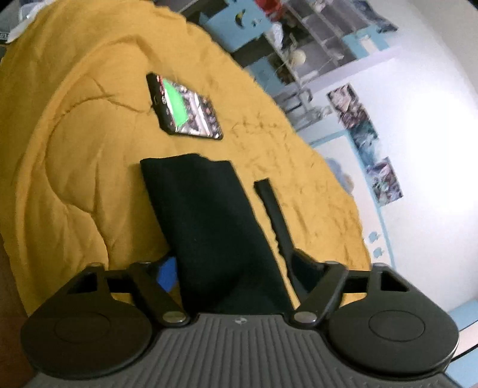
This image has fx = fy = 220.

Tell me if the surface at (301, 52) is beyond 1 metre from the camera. Yes
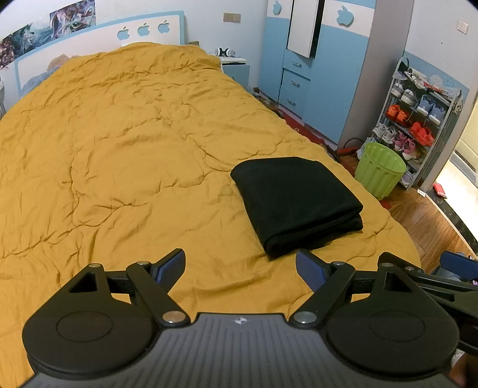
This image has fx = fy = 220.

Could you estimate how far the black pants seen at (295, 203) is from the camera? Approximately 0.34 metres
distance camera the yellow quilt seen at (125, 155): Approximately 0.49 metres
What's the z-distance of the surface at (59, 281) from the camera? Approximately 0.25 metres
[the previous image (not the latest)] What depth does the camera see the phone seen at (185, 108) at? Approximately 0.26 metres
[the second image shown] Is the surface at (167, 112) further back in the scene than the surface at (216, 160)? Yes
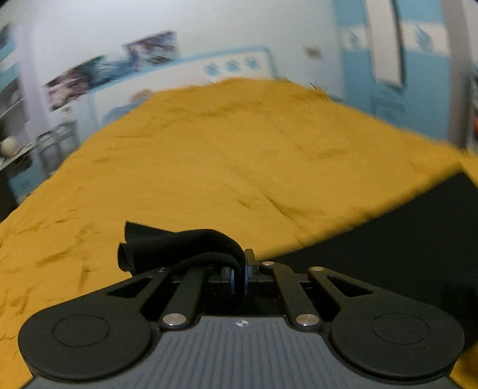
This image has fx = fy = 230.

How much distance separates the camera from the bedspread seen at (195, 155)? Approximately 0.65 metres
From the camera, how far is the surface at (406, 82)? Approximately 1.17 metres
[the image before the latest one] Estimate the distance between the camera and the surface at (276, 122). Approximately 0.66 metres
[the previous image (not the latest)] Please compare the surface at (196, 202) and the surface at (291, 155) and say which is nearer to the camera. The surface at (196, 202)
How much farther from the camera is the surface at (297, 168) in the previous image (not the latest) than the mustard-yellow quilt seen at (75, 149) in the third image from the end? 0.28 metres
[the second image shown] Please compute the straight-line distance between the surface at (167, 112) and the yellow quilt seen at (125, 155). Approximately 0.25 metres
